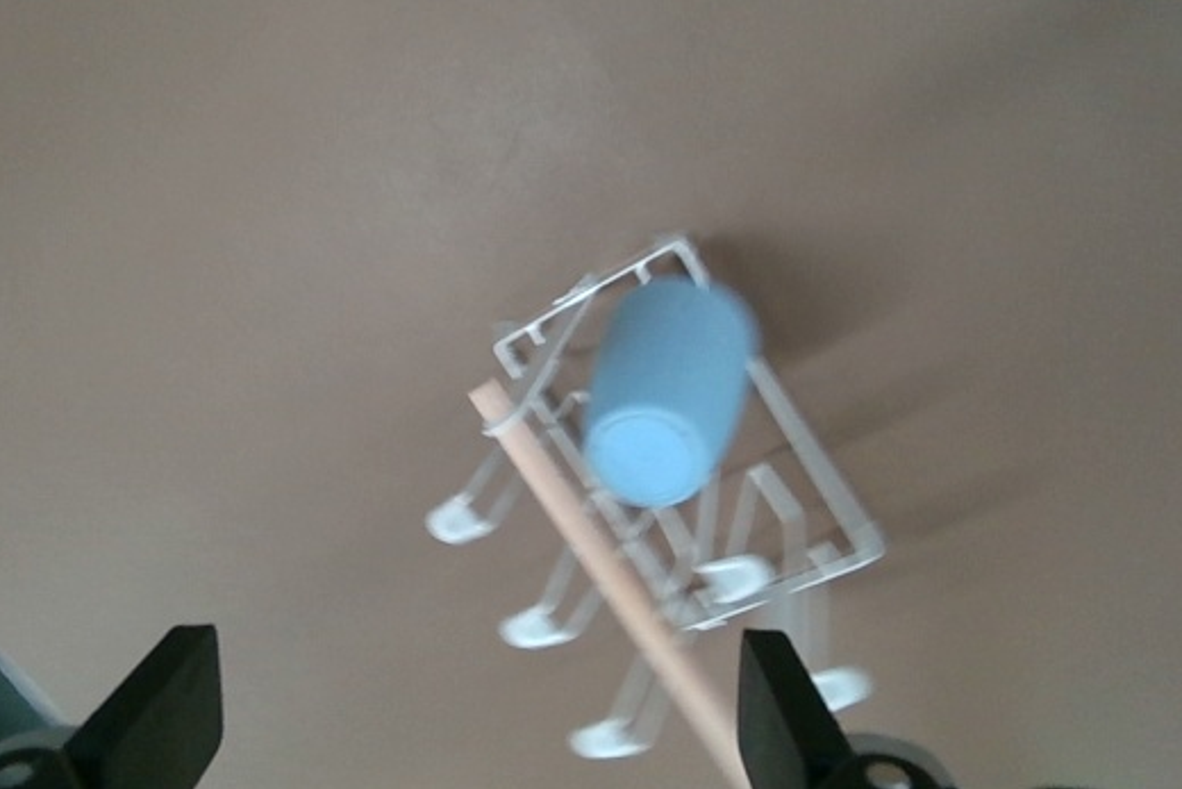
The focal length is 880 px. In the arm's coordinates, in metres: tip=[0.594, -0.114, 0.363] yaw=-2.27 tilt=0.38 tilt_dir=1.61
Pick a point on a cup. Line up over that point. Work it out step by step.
Cup: at (664, 387)
Spot straight below the gripper: (697, 248)
Error right in the image ≈ 0.004 m
Error up in the image ≈ -0.027 m
Image right, in the arm's axes = (cos(yaw), sin(yaw)) = (cos(-2.27), sin(-2.27)) = (-0.644, -0.765)
Image up, in the arm's axes = (-sin(yaw), cos(yaw)) = (0.765, -0.644)
Move = error right * image right + error up * image up = 0.004 * (-0.644, -0.765) + (-0.027) * (0.765, -0.644) = (-0.023, 0.014) m
New position = tip + move = (0.594, -0.114) + (-0.023, 0.014) = (0.571, -0.100) m
Distance to move = sqrt((-0.023)^2 + 0.014^2) = 0.027 m
Lined up already (within 0.02 m)? 0.027 >= 0.02, so no
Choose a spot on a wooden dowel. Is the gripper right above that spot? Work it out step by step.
Wooden dowel: at (619, 587)
Spot straight below the gripper: (697, 248)
Error right in the image ≈ -0.010 m
Error up in the image ≈ -0.111 m
Image right, in the arm's axes = (cos(yaw), sin(yaw)) = (cos(-2.27), sin(-2.27)) = (-0.644, -0.765)
Image up, in the arm's axes = (-sin(yaw), cos(yaw)) = (0.765, -0.644)
Move = error right * image right + error up * image up = -0.010 * (-0.644, -0.765) + (-0.111) * (0.765, -0.644) = (-0.078, 0.079) m
New position = tip + move = (0.594, -0.114) + (-0.078, 0.079) = (0.516, -0.035) m
Distance to move = sqrt((-0.078)^2 + 0.079^2) = 0.111 m
Lined up (within 0.02 m)? 0.111 >= 0.02, so no
